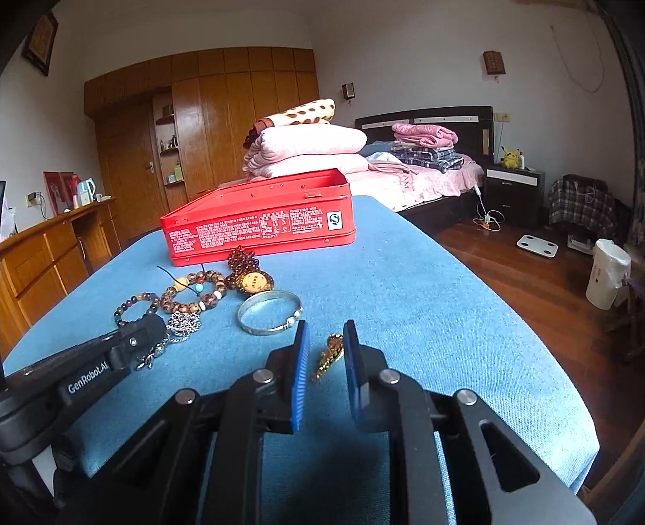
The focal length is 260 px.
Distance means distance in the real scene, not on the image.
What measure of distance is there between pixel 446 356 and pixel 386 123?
10.725ft

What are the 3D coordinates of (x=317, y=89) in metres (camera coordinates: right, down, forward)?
(-0.090, -2.897, 3.543)

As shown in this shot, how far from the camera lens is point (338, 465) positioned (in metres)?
0.08

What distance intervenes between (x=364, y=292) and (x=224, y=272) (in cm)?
15.8

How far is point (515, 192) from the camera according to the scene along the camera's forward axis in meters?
1.52

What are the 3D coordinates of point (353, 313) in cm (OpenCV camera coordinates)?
(2.2, 3.5, 17.4)

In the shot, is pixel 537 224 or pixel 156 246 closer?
pixel 156 246

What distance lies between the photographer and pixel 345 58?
110.91 inches

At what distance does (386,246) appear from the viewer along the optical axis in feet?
0.90

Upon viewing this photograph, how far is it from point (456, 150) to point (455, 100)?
559 mm

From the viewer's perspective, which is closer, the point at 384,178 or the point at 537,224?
the point at 384,178

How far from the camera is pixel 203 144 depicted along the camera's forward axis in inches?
116.43

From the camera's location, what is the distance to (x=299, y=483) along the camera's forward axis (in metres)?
0.07

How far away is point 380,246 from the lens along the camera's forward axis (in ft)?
0.91

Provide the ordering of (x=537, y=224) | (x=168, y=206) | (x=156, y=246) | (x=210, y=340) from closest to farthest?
(x=210, y=340)
(x=156, y=246)
(x=537, y=224)
(x=168, y=206)

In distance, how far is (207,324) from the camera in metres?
0.18

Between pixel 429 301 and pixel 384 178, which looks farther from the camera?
pixel 384 178

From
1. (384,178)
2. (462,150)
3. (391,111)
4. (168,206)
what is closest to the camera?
(384,178)

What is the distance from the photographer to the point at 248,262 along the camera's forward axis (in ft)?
0.80

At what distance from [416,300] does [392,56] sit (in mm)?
3351

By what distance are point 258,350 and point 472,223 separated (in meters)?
2.10

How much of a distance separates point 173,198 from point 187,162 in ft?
1.96

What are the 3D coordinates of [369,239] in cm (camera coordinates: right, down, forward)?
(5.6, -2.7, 29.8)
